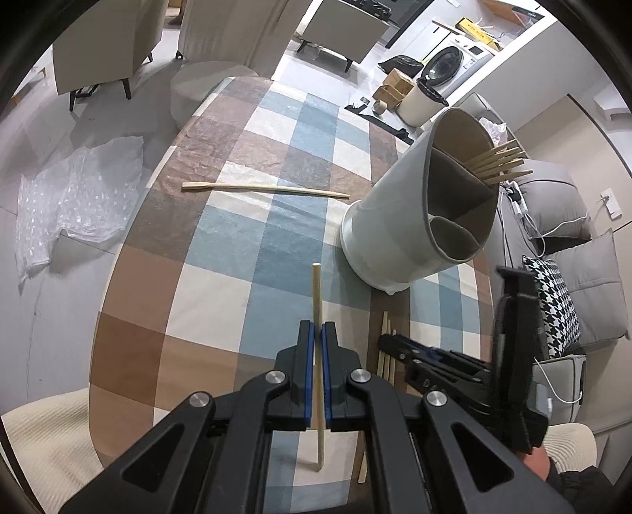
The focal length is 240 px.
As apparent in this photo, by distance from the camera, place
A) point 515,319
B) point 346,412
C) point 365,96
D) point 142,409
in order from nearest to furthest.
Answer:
point 346,412 → point 515,319 → point 142,409 → point 365,96

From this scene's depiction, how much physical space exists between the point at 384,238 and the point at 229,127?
0.751 feet

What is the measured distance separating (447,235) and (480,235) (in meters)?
0.048

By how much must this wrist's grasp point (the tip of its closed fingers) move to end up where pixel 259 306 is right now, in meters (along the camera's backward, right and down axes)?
(-0.076, -0.049, -0.003)

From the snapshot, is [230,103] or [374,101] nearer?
[230,103]

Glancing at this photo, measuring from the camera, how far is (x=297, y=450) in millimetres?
175

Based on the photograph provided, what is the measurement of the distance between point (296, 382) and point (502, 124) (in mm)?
1225

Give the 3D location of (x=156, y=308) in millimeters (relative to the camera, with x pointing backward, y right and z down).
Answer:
(-166, -130, 32)

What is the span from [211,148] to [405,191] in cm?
21.1

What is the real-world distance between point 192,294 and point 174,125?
700 mm

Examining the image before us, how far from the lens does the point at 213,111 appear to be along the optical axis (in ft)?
0.816

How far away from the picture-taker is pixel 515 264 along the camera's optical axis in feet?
1.817

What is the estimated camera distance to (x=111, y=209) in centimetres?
43.1

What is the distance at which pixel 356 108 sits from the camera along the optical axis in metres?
1.057

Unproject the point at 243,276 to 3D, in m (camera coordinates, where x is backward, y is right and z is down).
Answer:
(-0.209, -0.064, 0.006)

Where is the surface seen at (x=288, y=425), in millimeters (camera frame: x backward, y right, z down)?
(-66, -9, 50)

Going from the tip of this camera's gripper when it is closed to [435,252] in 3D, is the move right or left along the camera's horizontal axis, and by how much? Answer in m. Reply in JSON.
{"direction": "right", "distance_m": 0.094}

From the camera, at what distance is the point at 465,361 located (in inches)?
7.39

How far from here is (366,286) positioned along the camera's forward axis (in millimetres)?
264

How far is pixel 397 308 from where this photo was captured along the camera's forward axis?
0.274m

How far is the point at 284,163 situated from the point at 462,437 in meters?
0.292

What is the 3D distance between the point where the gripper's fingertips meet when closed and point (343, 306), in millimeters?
116

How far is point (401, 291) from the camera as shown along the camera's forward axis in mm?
286

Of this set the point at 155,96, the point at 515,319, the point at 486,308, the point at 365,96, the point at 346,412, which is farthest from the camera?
the point at 365,96

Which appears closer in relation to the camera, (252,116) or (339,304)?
(339,304)

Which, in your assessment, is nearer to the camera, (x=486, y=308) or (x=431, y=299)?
(x=431, y=299)

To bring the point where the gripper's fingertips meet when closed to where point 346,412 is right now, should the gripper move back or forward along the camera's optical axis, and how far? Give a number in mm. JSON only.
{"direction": "back", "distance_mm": 62}
